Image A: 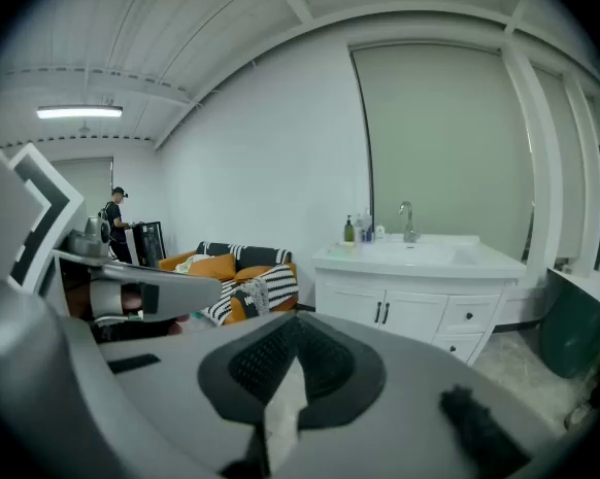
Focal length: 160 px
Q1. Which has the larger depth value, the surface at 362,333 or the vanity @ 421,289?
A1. The vanity @ 421,289.

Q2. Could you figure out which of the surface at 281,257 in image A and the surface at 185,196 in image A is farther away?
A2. The surface at 185,196 in image A.

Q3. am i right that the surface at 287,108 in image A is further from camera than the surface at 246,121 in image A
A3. No.

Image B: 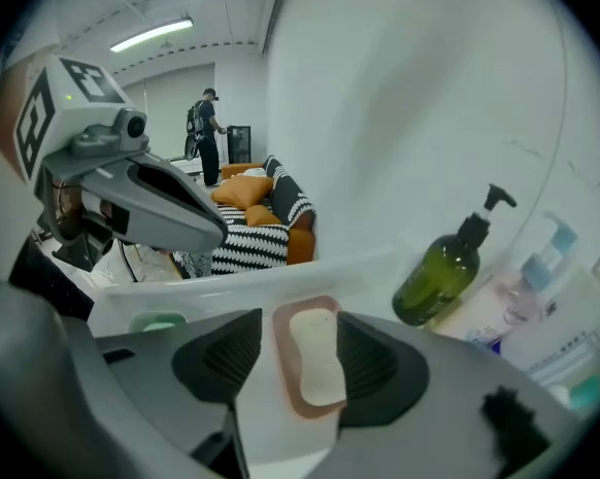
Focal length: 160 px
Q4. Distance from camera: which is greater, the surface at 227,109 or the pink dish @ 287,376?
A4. The surface at 227,109.

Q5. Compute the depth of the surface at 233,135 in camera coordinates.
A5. 226.7 centimetres.

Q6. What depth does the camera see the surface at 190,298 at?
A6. 15.9 centimetres.

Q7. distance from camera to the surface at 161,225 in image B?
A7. 7.4 centimetres.

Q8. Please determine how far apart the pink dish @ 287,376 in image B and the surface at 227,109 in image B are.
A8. 375.8 centimetres.

